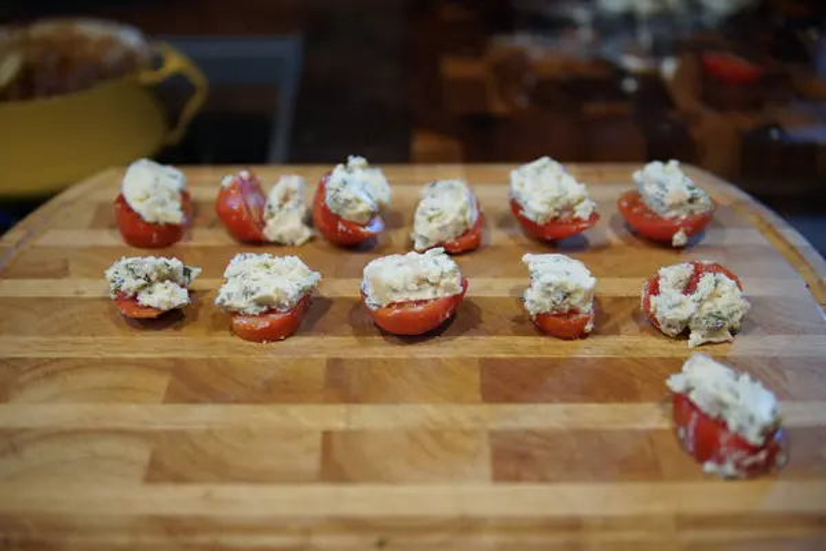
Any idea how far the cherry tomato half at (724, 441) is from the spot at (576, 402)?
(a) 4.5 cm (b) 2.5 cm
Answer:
a
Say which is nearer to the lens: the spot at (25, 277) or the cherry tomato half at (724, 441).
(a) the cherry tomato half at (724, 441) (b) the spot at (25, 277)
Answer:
a
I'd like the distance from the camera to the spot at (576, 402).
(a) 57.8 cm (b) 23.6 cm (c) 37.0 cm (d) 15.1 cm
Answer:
c
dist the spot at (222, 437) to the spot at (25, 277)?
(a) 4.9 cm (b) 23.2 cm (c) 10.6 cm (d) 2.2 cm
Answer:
c
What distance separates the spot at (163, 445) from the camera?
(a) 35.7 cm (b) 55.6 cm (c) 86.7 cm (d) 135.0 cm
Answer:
a
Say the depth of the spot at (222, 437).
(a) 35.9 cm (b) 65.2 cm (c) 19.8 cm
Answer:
a
